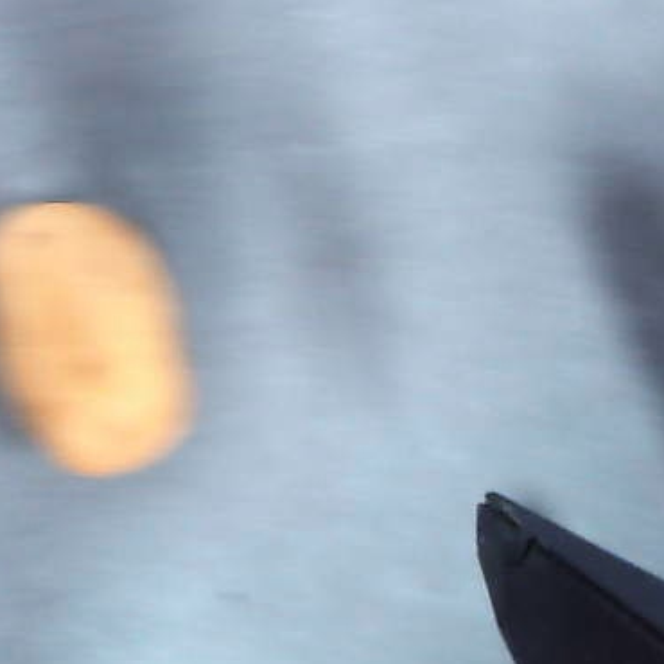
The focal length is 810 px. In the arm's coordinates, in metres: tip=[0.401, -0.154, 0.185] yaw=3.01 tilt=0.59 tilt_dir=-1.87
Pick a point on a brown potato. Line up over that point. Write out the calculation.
Brown potato: at (74, 286)
Going straight down, the gripper lands at: (175, 538)
Offset right in the picture ≈ -0.035 m
Offset up in the picture ≈ 0.078 m
Picture right, in the arm's axes = (cos(yaw), sin(yaw)) = (cos(3.01), sin(3.01)) = (-0.991, 0.131)
Picture up, in the arm's axes = (-sin(yaw), cos(yaw)) = (-0.131, -0.991)
Move = offset right * picture right + offset up * picture up = -0.035 * (-0.991, 0.131) + 0.078 * (-0.131, -0.991) = (0.024, -0.082) m
Goal = tip + move = (0.401, -0.154) + (0.024, -0.082) = (0.425, -0.236) m
Distance to move = sqrt(0.024^2 + (-0.082)^2) = 0.085 m
Lined up already (within 0.02 m)? 0.085 >= 0.02, so no
